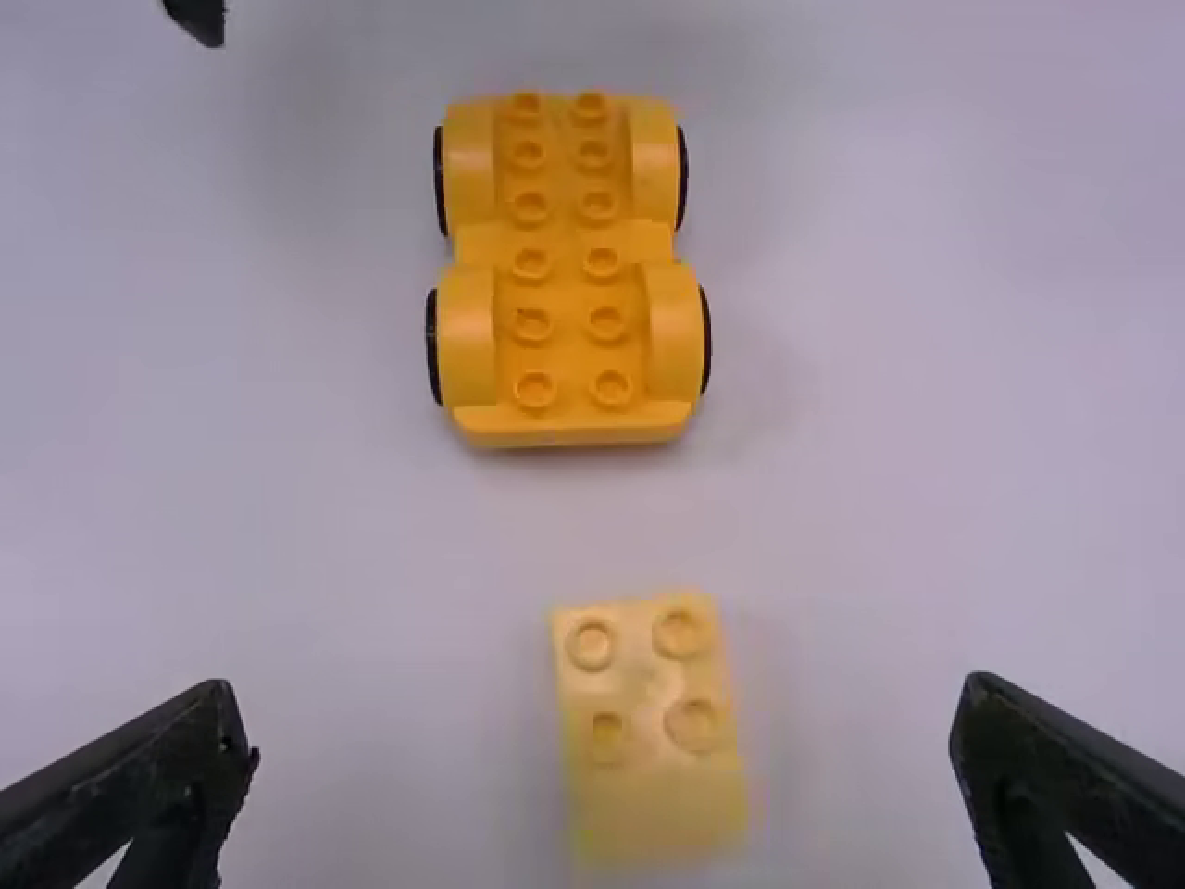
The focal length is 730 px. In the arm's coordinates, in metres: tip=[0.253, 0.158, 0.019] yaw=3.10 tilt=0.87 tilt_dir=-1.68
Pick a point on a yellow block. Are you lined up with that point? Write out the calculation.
Yellow block: pixel (652, 743)
Spot straight below the gripper: (586, 733)
Offset right in the image ≈ 0.012 m
Offset up in the image ≈ -0.001 m
Image right, in the arm's axes = (cos(yaw), sin(yaw)) = (cos(3.10), sin(3.10)) = (-0.999, 0.042)
Image up, in the arm's axes = (-sin(yaw), cos(yaw)) = (-0.042, -0.999)
Move = offset right · image right + offset up · image up = 0.012 · (-0.999, 0.042) + (-0.001) · (-0.042, -0.999) = (-0.012, 0.002) m
Goal = tip + move = (0.253, 0.158) + (-0.012, 0.002) = (0.241, 0.160) m
Distance to move = √((-0.012)² + 0.002²) = 0.012 m
Lined up (within 0.02 m)? 0.012 < 0.02, so yes
